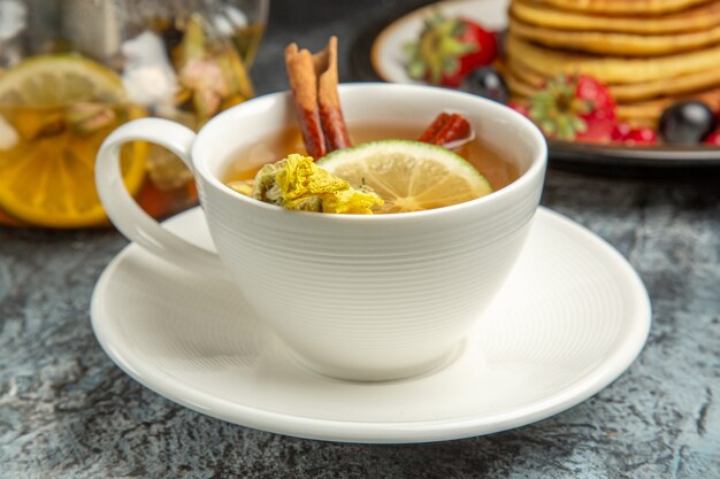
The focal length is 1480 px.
the fruit on plate seen at (450, 49) width: 3.4 centimeters.
proximity winner the fruit on plate seen at (450, 49) vs the white saucer seen at (454, 401): The white saucer.
the cinnamon stick seen at (318, 98) width across: 1.2 centimeters.
the cinnamon stick seen at (318, 98) or the white teacup farther away: The cinnamon stick.
distance from camera to the lemon slice seen at (407, 175): 39.9 centimeters.
